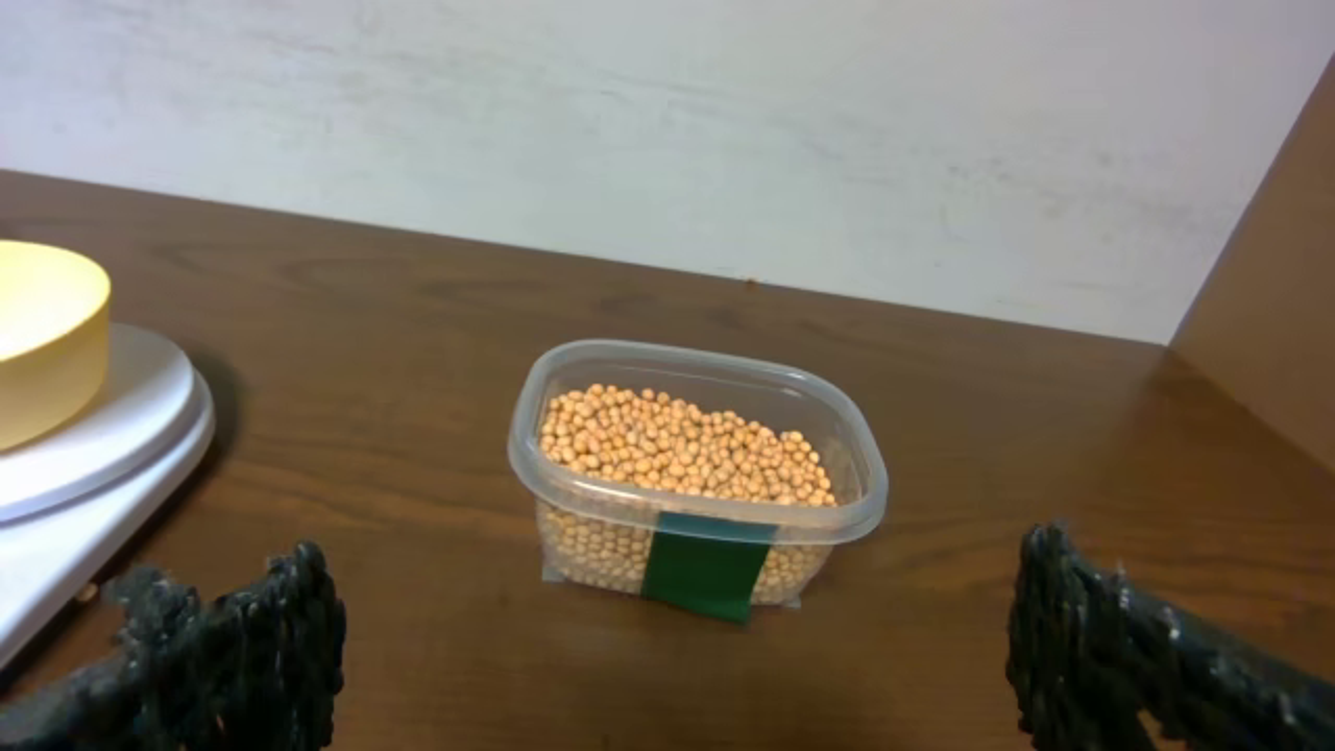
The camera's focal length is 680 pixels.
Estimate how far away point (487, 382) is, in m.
0.419
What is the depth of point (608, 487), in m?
0.255
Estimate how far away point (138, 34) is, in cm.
51.0
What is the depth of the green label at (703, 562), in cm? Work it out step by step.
Physical span ≈ 4.5 cm
Edge pixels: (652, 550), (758, 575)
Apparent span = √((758 − 652)² + (575 − 550)²) = 109 px
Distance = focal length × physical span / apparent span = 680 × 4.5 / 109 = 28.1 cm
